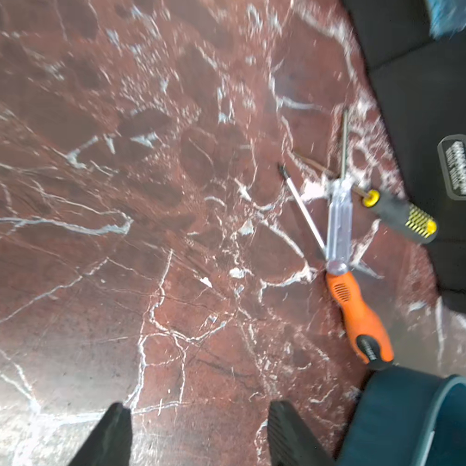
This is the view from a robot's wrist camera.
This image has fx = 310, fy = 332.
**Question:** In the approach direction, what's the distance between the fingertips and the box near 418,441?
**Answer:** 8.6 cm

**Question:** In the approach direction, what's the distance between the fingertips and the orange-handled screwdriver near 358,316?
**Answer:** 14.5 cm

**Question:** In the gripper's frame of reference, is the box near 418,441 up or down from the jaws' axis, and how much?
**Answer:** Down 15.4 cm

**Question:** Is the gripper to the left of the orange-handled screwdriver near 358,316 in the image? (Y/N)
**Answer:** Y

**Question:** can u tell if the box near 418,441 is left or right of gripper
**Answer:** Right

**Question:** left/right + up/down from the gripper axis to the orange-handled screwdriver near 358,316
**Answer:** Right 13.6 cm and down 8.7 cm

